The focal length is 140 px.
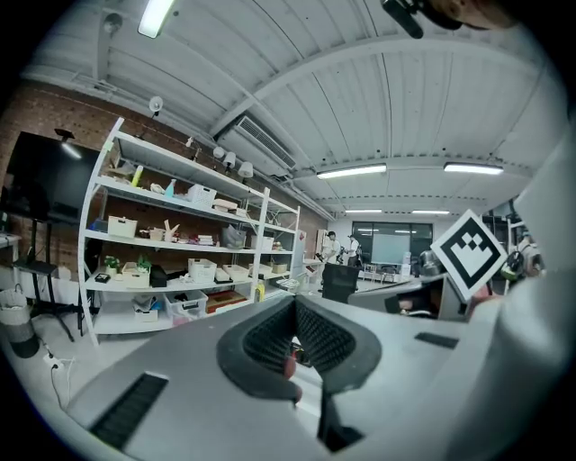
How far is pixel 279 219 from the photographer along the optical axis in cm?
347.3

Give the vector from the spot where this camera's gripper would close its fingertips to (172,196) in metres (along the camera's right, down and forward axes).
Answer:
(-1.168, -0.383, 0.960)

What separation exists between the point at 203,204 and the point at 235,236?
20.91 inches

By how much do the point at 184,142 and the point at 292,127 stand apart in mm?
1688

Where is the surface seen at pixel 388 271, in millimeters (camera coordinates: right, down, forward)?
(3981, 1684, 4723)

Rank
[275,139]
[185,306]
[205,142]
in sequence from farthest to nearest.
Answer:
[275,139], [205,142], [185,306]

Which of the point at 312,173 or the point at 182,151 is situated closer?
the point at 182,151

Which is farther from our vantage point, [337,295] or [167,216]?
[337,295]

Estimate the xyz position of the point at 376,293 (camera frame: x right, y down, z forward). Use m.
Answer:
(0.109, 0.080, 0.146)

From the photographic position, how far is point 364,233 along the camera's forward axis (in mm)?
5717

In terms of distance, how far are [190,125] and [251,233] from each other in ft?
7.083

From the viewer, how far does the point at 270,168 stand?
8.434 ft

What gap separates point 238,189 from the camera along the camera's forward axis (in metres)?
1.833

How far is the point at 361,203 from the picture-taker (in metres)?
4.035

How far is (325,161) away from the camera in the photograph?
103.47 inches

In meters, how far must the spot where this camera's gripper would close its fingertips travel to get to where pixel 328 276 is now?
1.987

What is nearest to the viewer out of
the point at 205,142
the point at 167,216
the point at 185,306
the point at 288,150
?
the point at 185,306

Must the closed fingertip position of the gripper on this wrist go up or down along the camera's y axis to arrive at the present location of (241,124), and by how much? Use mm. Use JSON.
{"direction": "up", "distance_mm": 1490}

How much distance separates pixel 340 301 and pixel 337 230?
178.41 inches

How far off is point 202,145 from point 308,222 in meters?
3.803

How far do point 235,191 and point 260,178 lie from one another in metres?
1.103

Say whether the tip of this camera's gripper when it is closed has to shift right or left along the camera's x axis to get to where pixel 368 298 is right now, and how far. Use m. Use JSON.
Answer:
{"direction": "right", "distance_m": 0.092}

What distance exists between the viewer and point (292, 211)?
274.1 centimetres

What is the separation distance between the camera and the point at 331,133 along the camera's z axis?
1.846 m

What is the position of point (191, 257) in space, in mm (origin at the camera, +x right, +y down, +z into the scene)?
(-1479, 401, 1749)

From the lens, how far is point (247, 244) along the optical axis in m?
2.652
